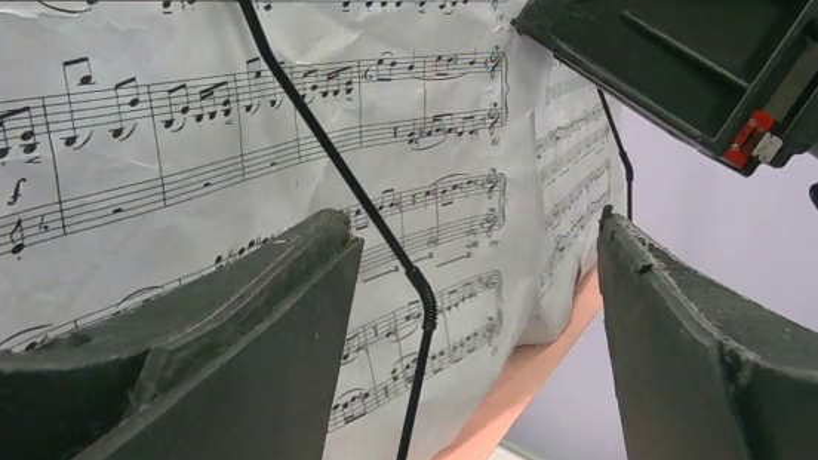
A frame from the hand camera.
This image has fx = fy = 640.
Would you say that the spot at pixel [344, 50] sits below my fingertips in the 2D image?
No.
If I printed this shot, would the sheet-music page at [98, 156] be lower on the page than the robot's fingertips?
No.
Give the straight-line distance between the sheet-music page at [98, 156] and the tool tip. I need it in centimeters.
8.0 cm.
